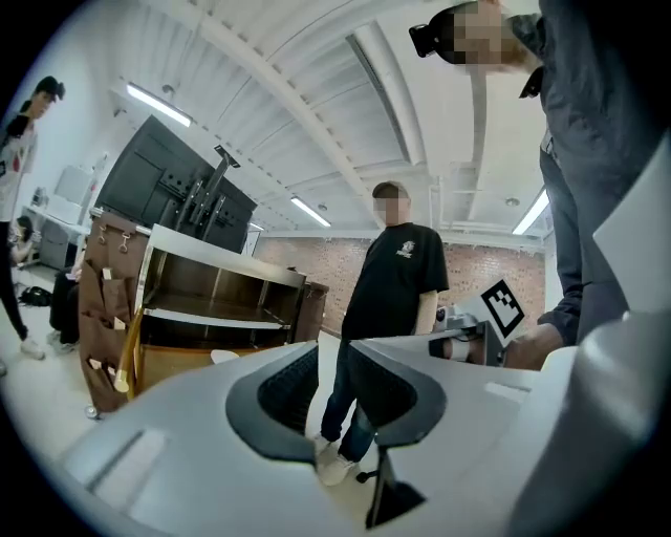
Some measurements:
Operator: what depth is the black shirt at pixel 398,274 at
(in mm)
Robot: around 634 mm
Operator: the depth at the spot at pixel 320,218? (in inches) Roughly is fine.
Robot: around 144 in
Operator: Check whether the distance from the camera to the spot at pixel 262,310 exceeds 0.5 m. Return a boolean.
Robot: true
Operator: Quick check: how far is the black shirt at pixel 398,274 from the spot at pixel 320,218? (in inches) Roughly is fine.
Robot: around 130 in
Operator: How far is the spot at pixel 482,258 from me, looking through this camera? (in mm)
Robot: around 2631 mm
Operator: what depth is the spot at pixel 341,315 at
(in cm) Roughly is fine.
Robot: around 386 cm
